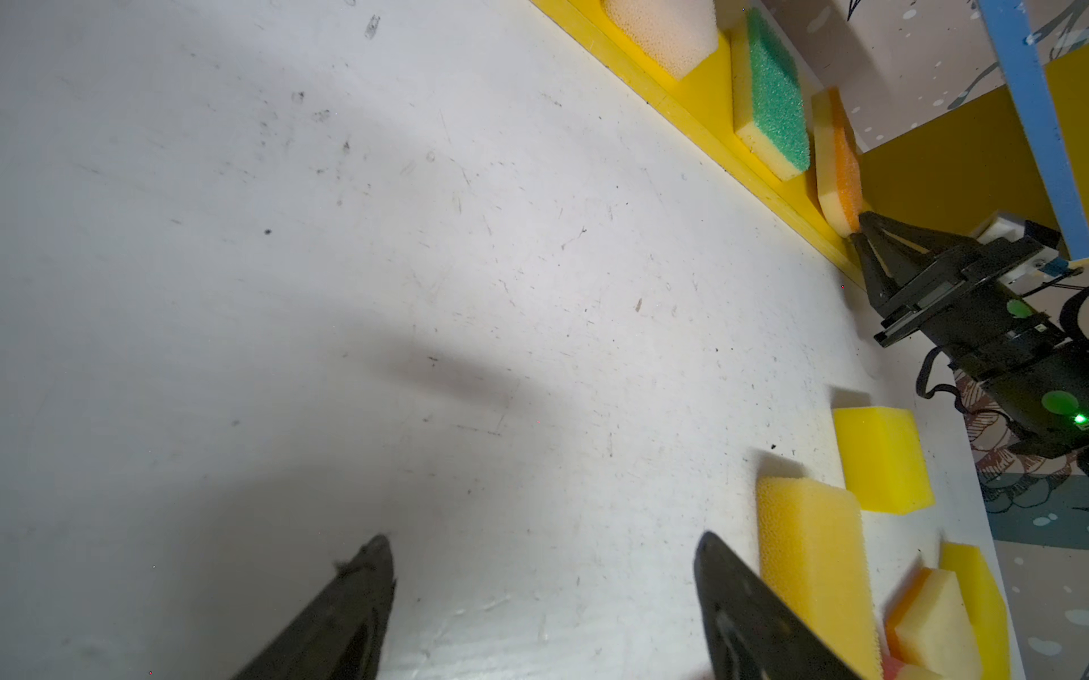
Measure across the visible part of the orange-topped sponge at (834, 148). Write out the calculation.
Physical size ≈ 13.4 cm
Opposite edges: (827, 89), (845, 237)
Apparent size = √((845 - 827)² + (237 - 89)²) = 149 px
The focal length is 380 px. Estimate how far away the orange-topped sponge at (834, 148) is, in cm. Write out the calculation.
Depth = focal length × physical size / apparent size = 380 × 13.4 / 149 = 34.2 cm
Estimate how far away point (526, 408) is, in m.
0.148
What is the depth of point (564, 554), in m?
0.144
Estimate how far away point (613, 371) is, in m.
0.178
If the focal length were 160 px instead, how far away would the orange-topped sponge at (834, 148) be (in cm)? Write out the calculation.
Depth = focal length × physical size / apparent size = 160 × 13.4 / 149 = 14.4 cm
